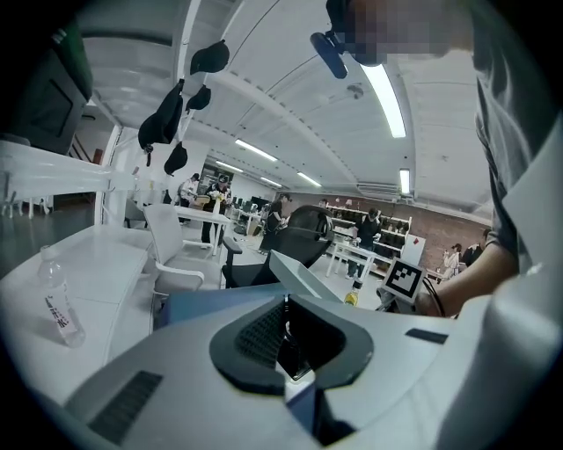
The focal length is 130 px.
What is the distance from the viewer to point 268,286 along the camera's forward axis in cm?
62.3

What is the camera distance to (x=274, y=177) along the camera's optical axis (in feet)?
16.75

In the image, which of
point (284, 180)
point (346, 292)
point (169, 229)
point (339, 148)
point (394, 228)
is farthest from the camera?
point (284, 180)

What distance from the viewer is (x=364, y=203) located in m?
4.05

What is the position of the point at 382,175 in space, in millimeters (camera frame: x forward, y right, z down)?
(3088, 2769, -1453)

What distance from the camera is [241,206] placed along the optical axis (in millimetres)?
4698

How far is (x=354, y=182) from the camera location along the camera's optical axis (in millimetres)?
3926

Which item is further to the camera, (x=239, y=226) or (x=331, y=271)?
(x=239, y=226)

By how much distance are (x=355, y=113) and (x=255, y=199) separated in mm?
3751

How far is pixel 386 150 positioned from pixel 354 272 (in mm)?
2819

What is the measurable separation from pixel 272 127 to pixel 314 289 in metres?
3.17

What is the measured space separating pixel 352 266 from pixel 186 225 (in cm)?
474.1

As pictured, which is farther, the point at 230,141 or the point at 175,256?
the point at 230,141

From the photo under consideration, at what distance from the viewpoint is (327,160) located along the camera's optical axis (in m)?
3.33

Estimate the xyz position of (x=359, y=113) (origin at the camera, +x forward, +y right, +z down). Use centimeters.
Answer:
(153.4, 118.9, -177.6)

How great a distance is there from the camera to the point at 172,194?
349.8cm

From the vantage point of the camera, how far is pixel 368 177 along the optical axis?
3533 millimetres

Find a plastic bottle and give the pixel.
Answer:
[61, 308]
